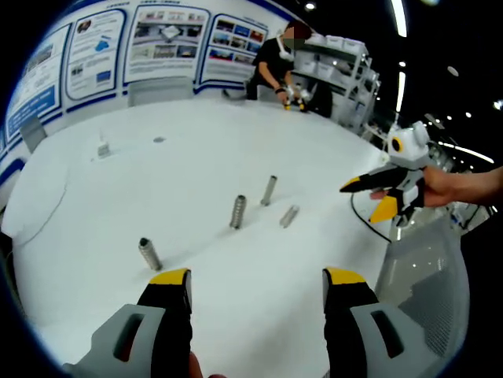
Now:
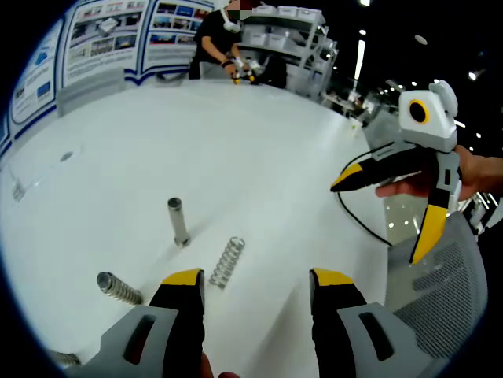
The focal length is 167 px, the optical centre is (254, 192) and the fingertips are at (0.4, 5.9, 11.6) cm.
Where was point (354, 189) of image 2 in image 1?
[353, 192]
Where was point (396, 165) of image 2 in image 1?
[383, 179]
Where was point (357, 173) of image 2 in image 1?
[356, 182]
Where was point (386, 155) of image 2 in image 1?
[377, 172]
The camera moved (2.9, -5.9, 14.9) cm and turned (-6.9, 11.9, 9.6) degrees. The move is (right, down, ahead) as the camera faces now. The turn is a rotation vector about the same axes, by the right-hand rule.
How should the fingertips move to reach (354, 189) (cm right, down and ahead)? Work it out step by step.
Match in image 1: (353, 192)
Lens distortion: too large to triangulate
Depth ≈ 17.5 cm
Right of the camera ≈ 11.9 cm
Down from the camera ≈ -0.4 cm
From the fingertips = (right, down, depth) - fingertips = (11.9, -0.4, 17.5) - (0.4, 5.9, 11.6) = (11.5, -6.3, 5.9) cm
Would closing now pinch that exact spot? no
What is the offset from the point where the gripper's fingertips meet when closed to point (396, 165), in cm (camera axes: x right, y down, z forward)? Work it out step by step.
Match in image 1: (383, 179)
Lens distortion: too large to triangulate
Depth ≈ 14.1 cm
Right of the camera ≈ 16.6 cm
Down from the camera ≈ -3.2 cm
From the fingertips = (right, down, depth) - fingertips = (16.6, -3.2, 14.1) - (0.4, 5.9, 11.6) = (16.2, -9.1, 2.5) cm
Would closing now pinch that exact spot? no
